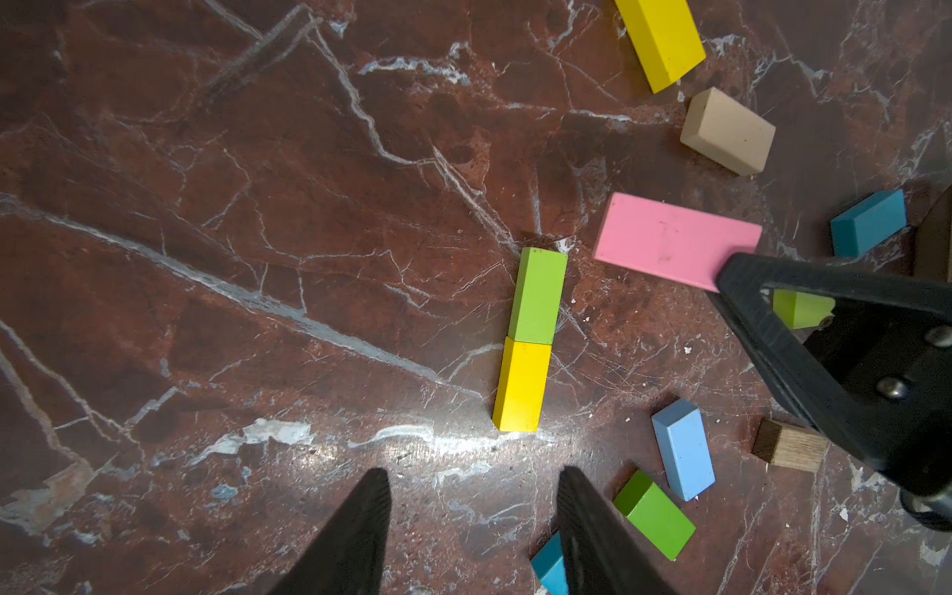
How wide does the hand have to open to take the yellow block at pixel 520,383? ~0.028 meters
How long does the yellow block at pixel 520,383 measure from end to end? ~0.049 meters
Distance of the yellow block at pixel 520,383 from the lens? ~0.191 meters
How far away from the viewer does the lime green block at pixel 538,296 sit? ~0.188 meters
